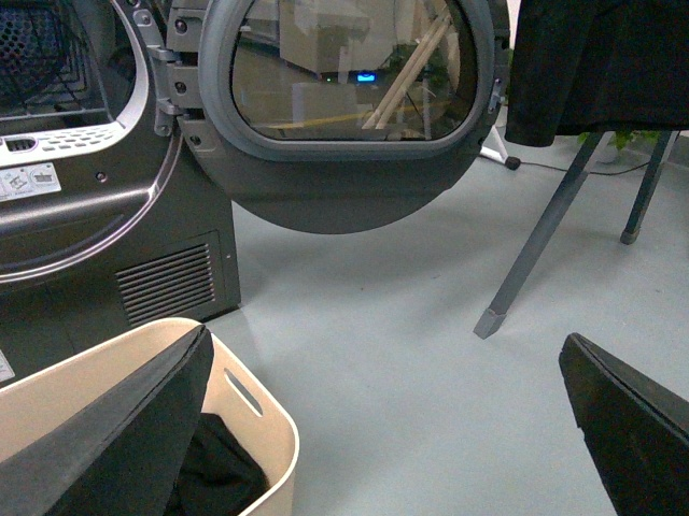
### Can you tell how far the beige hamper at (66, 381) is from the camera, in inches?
~18.4 inches

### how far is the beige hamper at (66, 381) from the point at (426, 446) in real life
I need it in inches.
~19.4 inches

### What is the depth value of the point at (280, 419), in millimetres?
~460 millimetres

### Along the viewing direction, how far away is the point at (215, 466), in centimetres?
~52.0 centimetres

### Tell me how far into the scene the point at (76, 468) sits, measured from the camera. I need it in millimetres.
~59 millimetres

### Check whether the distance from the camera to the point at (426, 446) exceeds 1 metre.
Nope

